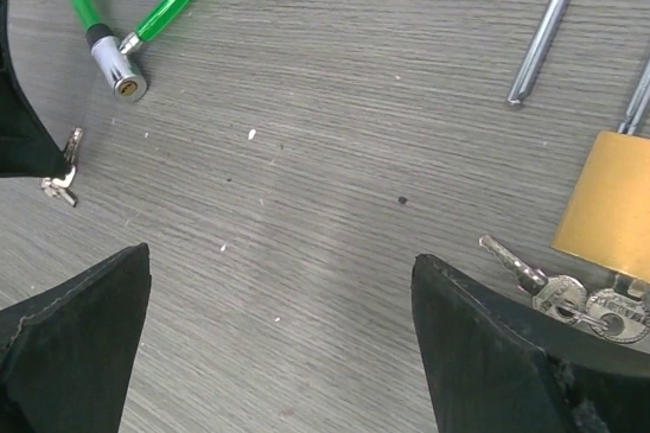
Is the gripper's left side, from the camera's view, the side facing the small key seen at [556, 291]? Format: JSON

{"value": "no"}

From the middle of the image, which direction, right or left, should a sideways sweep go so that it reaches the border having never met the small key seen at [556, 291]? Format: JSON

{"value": "left"}

